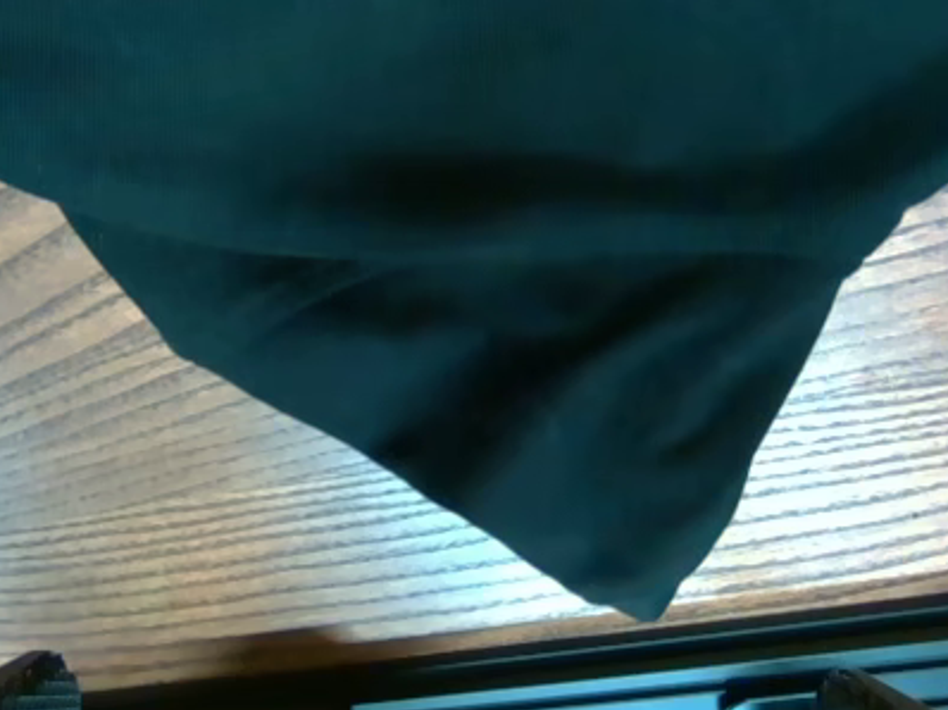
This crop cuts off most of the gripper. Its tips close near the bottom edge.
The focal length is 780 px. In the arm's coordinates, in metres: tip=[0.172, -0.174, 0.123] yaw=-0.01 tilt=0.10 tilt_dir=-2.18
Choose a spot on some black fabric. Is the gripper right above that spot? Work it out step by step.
Black fabric: pixel (489, 218)
Spot straight below the gripper: (475, 297)
Offset right in the image ≈ 0.003 m
Offset up in the image ≈ 0.022 m
Image right, in the arm's axes = (cos(yaw), sin(yaw)) = (cos(-0.01), sin(-0.01)) = (1.000, -0.010)
Image up, in the arm's axes = (-sin(yaw), cos(yaw)) = (0.010, 1.000)
Move = offset right × image right + offset up × image up = 0.003 × (1.000, -0.010) + 0.022 × (0.010, 1.000) = (0.003, 0.022) m
Goal = tip + move = (0.172, -0.174) + (0.003, 0.022) = (0.175, -0.152) m
Length of the move = √(0.003² + 0.022²) = 0.022 m
Lined up (within 0.02 m)? 0.022 ≥ 0.02, so no
